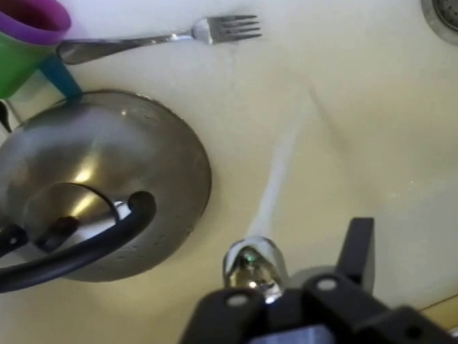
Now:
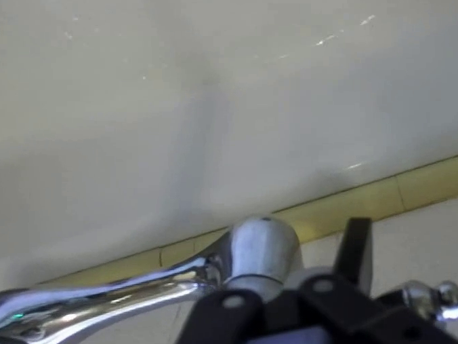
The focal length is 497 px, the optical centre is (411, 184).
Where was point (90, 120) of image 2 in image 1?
[293, 240]
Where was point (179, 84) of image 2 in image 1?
[355, 208]
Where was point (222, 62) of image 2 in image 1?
[385, 189]
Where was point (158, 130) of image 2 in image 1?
hidden
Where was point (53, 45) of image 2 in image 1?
[274, 191]
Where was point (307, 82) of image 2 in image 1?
[450, 198]
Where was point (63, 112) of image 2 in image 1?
[275, 237]
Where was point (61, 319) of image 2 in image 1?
out of view
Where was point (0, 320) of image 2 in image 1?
out of view
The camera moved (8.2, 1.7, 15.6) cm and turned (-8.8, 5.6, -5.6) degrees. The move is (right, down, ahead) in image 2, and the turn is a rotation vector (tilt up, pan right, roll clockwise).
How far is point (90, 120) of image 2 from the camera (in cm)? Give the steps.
Same point in image 1: (293, 240)
Lens distortion: small
Corrected for the turn = (293, 240) rotated by (8.8, -5.6, 5.6) degrees = (240, 149)
Parallax in x = 240 - 90 = 150 px
Pixels from centre = 240 - 411 = -171 px
Depth = (focal length * move right - pixels from centre * move ahead) / parallax = (497 * 8.2 - (-171) * 15.6) / 150 = (4075.4 - (-2667.6)) / 150 = 6743 / 150 = 45.0 cm
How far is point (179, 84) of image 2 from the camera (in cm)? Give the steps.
Same point in image 1: (355, 208)
Lens distortion: small
Corrected for the turn = (355, 208) rotated by (8.8, -5.6, 5.6) degrees = (306, 123)
Parallax in x = 306 - 179 = 127 px
Pixels from centre = 306 - 411 = -105 px
Depth = (focal length * move right - pixels from centre * move ahead) / parallax = (497 * 8.2 - (-105) * 15.6) / 127 = (4075.4 - (-1638)) / 127 = 5713.4 / 127 = 45.0 cm
